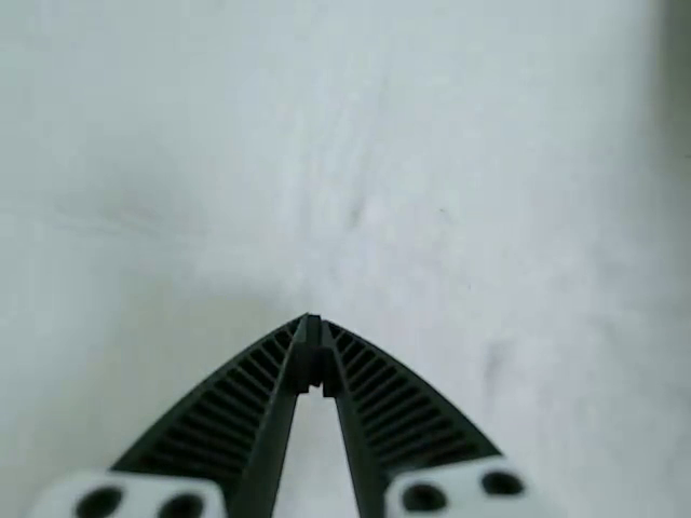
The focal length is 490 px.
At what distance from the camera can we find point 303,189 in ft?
0.616

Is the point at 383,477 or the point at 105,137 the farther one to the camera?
the point at 105,137

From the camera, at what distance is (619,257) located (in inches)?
6.32

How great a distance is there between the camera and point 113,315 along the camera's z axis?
18.0 cm

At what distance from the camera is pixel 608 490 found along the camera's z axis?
0.448ft

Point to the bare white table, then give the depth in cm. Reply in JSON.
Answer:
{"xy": [378, 163], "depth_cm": 18.7}

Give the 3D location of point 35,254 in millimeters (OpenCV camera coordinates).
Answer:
(-124, -2, 195)

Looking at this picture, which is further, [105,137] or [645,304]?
[105,137]

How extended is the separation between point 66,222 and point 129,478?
154 millimetres

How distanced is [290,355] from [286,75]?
13.9 cm

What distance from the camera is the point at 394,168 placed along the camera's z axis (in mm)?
185

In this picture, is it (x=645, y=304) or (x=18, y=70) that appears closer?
(x=645, y=304)

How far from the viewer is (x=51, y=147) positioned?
215mm

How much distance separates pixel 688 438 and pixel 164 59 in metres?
0.246

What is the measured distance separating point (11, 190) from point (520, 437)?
0.221 m

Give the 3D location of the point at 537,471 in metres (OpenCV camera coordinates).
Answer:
(0.055, 0.061, 0.141)

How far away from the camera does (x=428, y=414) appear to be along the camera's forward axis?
9.5 cm

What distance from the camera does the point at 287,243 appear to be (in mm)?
180
